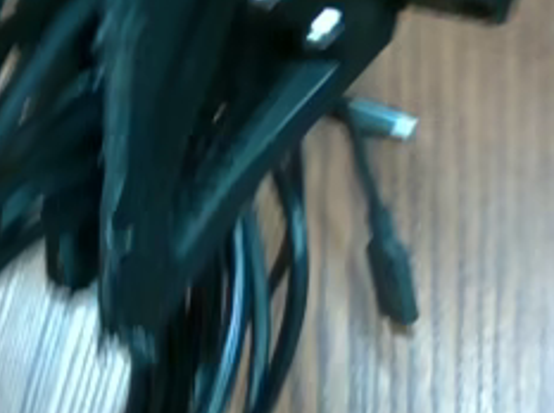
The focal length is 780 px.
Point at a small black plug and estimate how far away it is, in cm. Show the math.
Pixel: (386, 250)
Edge pixels: (379, 211), (401, 323)
Size in the image = √((401 − 379)² + (323 − 211)²) = 114 px
Physical size ≈ 4.4 cm
Distance from the camera = focal length × physical size ÷ size in the image = 780 × 4.4 ÷ 114 = 30.1 cm
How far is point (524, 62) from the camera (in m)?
0.328
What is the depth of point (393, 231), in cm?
30.7
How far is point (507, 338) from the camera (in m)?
0.292
